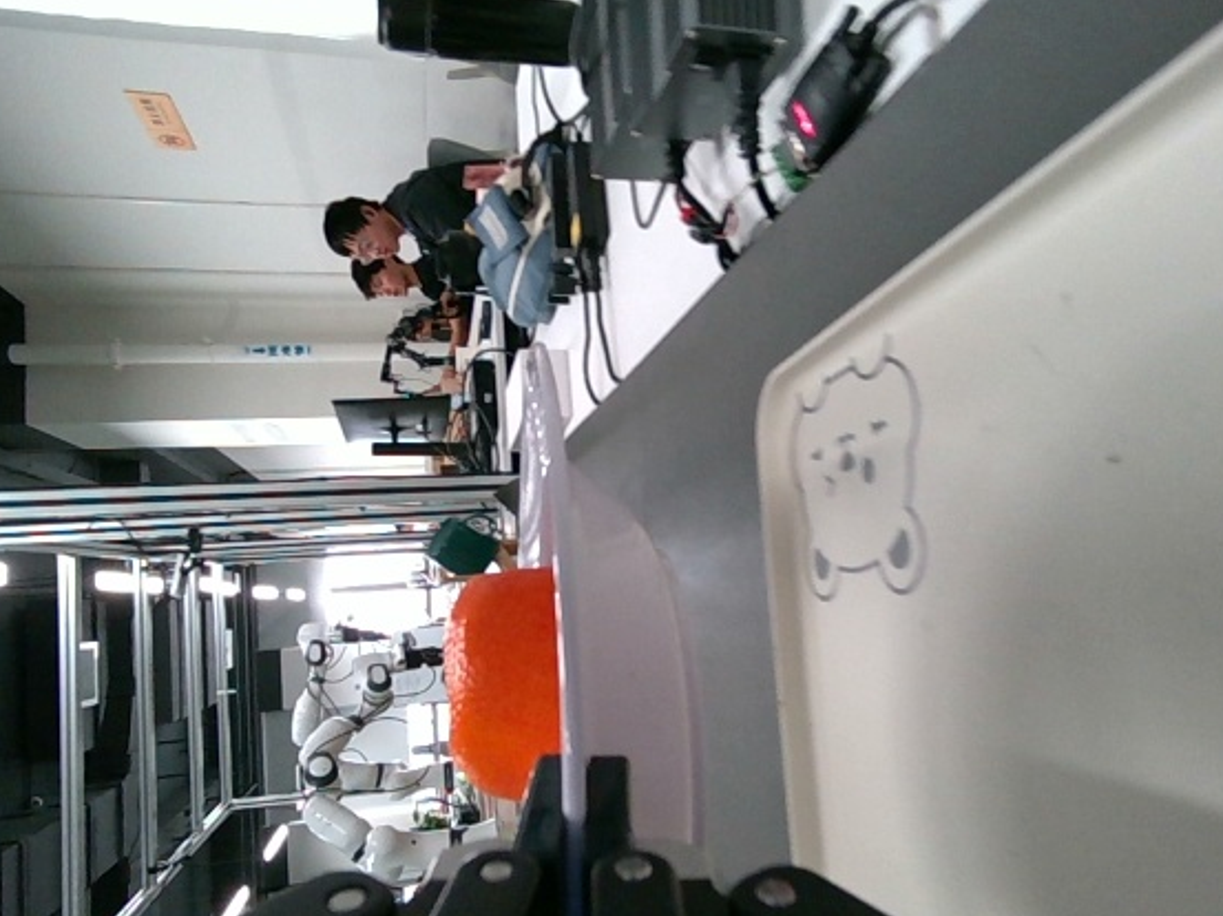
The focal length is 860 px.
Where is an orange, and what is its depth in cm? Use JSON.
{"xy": [500, 633], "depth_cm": 21.1}
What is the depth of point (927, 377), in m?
0.310
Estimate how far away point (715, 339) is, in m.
0.543
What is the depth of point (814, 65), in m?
0.379
